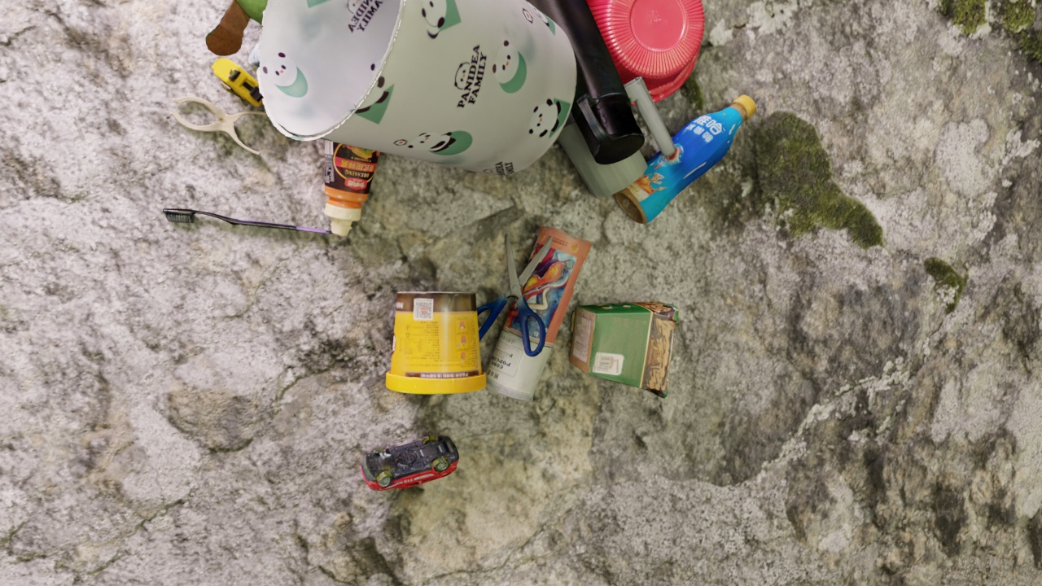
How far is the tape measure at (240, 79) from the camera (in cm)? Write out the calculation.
Edge pixels: (212, 64), (262, 100)
Actual span parallel to the image plane: about 6.6 cm
Apparent span = sqrt((262 - 212)^2 + (100 - 64)^2) = 62 px
Focal length: about 750 px
Depth = focal length * actual span / apparent span = 750 * 6.6 / 62 = 79.8 cm
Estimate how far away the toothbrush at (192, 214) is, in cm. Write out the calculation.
Edge pixels: (166, 217), (329, 230)
Actual span parallel to the image plane: about 18.6 cm
Apparent span = sqrt((329 - 166)^2 + (230 - 217)^2) = 164 px
Depth = focal length * actual span / apparent span = 750 * 18.6 / 164 = 85.1 cm
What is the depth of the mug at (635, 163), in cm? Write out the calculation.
Edge pixels: (575, 168), (659, 114)
Actual span parallel to the image plane: about 12.2 cm
Apparent span = sqrt((659 - 575)^2 + (168 - 114)^2) = 100 px
Depth = focal length * actual span / apparent span = 750 * 12.2 / 100 = 91.5 cm
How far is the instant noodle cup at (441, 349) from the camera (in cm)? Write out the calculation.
Edge pixels: (436, 291), (436, 394)
Actual span parallel to the image plane: about 12.1 cm
Apparent span = 394 - 291 = 103 px
Depth = focal length * actual span / apparent span = 750 * 12.1 / 103 = 88.1 cm
